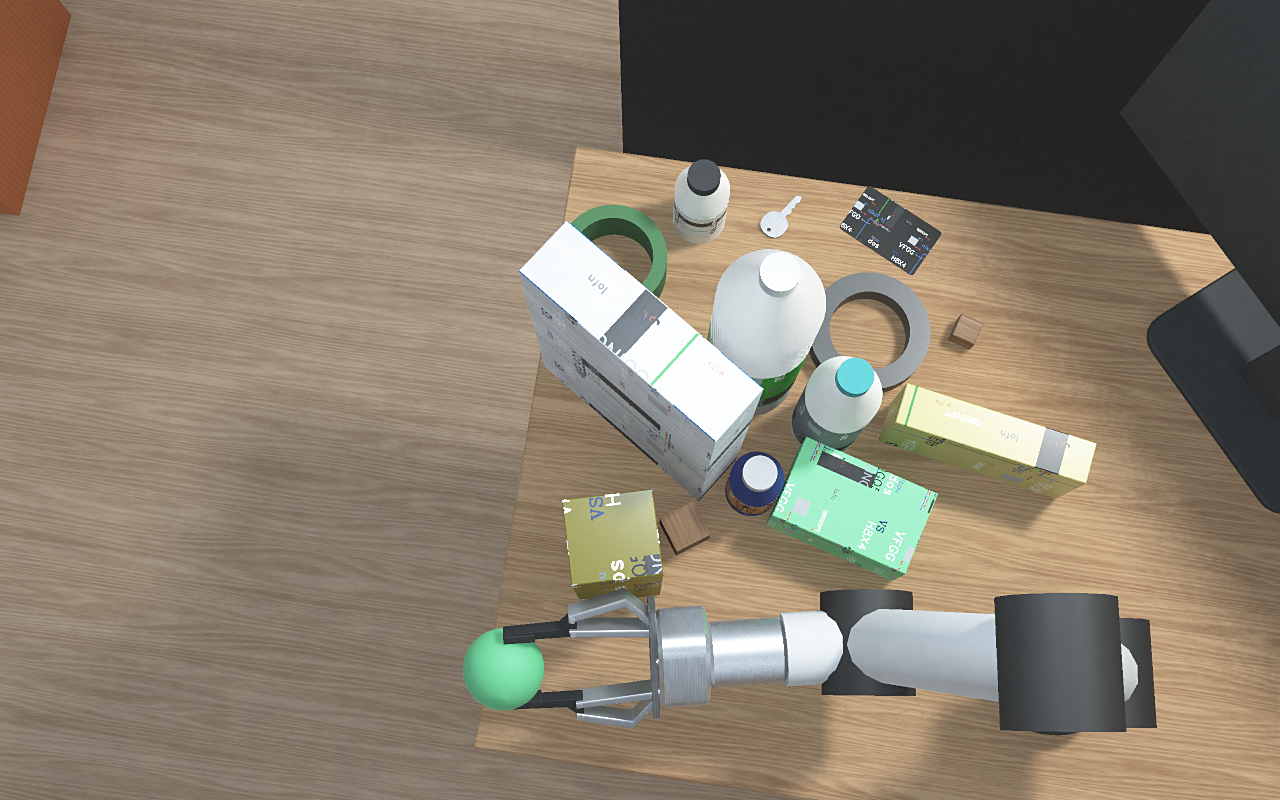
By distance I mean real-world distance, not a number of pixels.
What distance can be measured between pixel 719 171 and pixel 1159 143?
0.407m

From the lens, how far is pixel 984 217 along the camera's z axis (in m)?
1.359

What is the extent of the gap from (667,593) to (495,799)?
3.147 feet

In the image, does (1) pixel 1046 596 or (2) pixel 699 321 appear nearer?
(1) pixel 1046 596

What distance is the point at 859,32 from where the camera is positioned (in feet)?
5.659

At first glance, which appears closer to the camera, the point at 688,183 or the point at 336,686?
the point at 688,183

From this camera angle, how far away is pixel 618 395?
115.1 centimetres

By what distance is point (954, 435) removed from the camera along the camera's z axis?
1220 mm

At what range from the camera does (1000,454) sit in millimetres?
1217

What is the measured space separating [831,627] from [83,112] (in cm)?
176.9

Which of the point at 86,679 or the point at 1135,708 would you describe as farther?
the point at 86,679

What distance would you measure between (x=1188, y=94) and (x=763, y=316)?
447 mm

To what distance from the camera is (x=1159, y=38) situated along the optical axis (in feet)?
5.359

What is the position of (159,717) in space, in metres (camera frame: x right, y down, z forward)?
(-0.737, 0.487, 2.130)

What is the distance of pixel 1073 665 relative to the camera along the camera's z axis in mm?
849

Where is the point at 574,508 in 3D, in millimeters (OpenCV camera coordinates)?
(-51, 85, 1091)

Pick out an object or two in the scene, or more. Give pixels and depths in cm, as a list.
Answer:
- ball [502,671]: 110.9 cm
- cube [965,331]: 131.1 cm

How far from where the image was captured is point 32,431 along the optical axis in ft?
7.304
